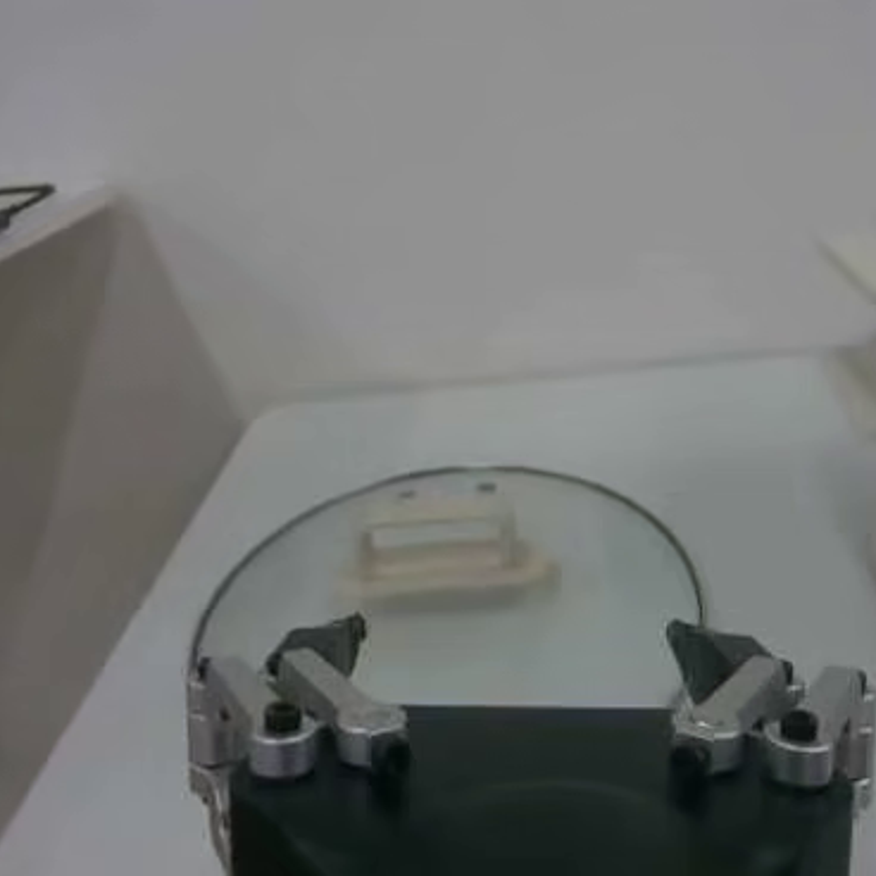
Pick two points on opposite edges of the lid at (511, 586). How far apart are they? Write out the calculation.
Real span ~ 28.2 cm
Opposite edges: (223, 583), (699, 589)
Span in the image = sqrt((699 - 223)**2 + (589 - 583)**2) = 476 px
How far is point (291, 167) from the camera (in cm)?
60.9
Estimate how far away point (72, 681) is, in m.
0.872
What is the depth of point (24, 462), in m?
0.741
